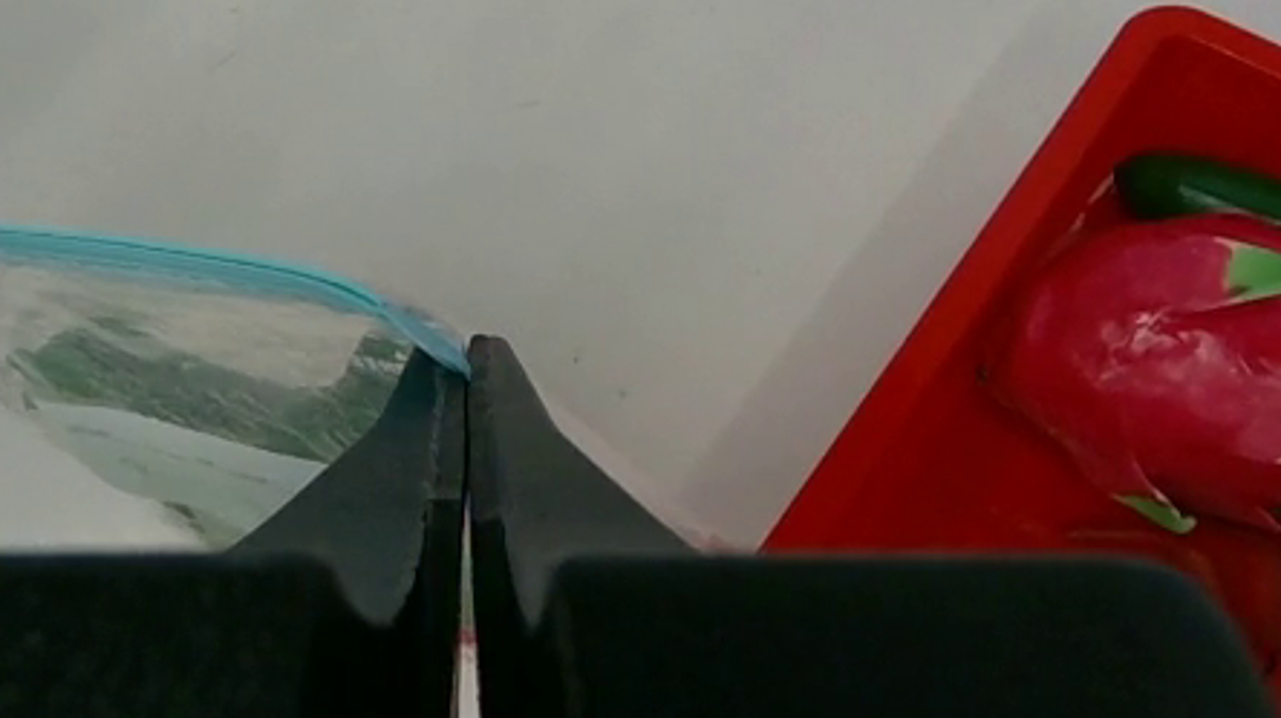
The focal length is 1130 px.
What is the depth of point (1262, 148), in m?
0.396
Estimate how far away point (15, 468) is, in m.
0.466
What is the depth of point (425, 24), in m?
0.539
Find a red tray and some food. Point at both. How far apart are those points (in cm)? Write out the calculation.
Red tray: pixel (933, 468), depth ≈ 39.8 cm
Food: pixel (1201, 359), depth ≈ 32.4 cm
Difference in the image plane ≈ 6.8 cm
Depth difference = 39.8 − 32.4 = 7.4 cm
Total distance = √(difference in the image plane² + depth difference²) = √(6.8² + 7.4²) = 10.0 cm
